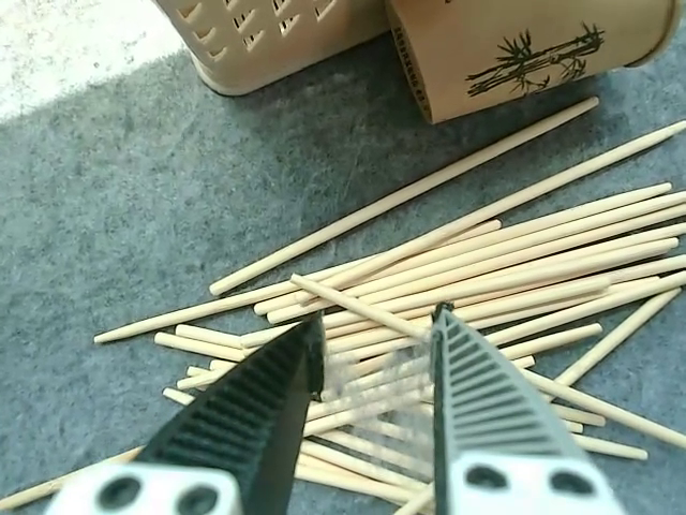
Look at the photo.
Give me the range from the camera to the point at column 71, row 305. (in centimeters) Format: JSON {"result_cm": 22.6}
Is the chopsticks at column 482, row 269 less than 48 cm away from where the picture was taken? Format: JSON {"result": true}
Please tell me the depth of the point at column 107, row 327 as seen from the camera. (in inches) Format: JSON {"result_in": 8.9}
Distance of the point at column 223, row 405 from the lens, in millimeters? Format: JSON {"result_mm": 96}
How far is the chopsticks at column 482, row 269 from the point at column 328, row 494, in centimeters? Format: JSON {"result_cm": 12.0}
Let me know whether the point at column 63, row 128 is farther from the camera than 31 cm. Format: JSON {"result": false}
